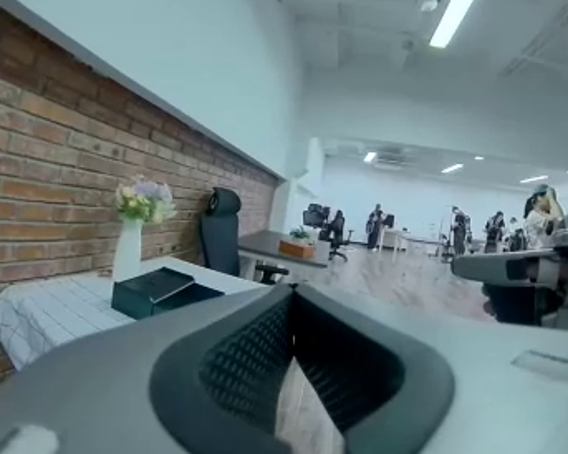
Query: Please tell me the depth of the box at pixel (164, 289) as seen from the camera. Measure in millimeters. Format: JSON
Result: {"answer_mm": 720}
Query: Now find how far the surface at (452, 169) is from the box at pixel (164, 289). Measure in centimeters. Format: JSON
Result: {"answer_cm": 626.8}
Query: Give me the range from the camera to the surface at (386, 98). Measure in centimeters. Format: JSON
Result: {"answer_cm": 287.0}
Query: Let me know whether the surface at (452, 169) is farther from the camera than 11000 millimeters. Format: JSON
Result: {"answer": false}
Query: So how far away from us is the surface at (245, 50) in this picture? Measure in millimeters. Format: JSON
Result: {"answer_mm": 1266}
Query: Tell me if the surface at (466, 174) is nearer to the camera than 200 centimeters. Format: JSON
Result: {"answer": false}
